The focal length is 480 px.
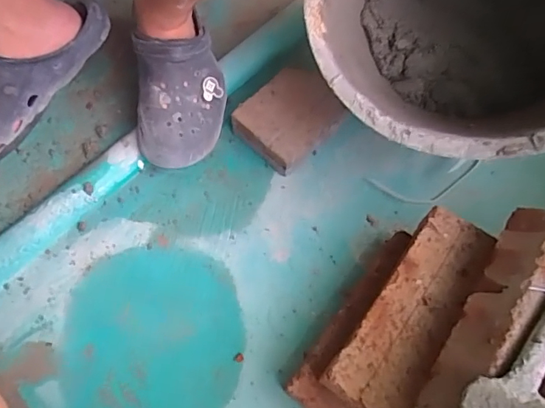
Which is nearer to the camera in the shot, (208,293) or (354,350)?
(354,350)

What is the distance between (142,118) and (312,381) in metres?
0.357

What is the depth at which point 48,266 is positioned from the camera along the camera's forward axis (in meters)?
0.560

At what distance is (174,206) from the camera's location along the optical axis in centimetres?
60.1

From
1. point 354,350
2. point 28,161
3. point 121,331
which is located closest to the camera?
point 354,350

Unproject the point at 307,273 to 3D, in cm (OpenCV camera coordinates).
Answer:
(4.1, 8.3, 57.8)

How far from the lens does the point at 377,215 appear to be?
0.608 m

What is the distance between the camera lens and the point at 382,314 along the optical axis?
0.468 metres

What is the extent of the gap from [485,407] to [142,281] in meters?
0.369

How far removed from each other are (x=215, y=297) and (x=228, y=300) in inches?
0.65

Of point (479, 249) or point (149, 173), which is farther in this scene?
point (149, 173)

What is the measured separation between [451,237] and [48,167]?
1.615 feet

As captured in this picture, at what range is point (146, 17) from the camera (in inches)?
21.15

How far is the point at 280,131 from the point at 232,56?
0.478 ft

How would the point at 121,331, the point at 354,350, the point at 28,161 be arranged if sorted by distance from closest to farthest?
the point at 354,350 → the point at 121,331 → the point at 28,161

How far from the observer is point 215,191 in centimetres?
61.4

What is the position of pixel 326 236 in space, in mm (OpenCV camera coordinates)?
(65, 40, 596)

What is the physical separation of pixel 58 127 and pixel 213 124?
21.9cm

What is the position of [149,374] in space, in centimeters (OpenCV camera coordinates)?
(-13.6, 18.9, 52.0)

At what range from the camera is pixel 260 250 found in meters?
0.585

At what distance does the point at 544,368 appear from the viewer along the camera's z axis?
38.1cm

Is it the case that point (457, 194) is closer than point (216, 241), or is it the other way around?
point (216, 241)

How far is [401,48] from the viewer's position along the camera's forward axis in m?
0.589
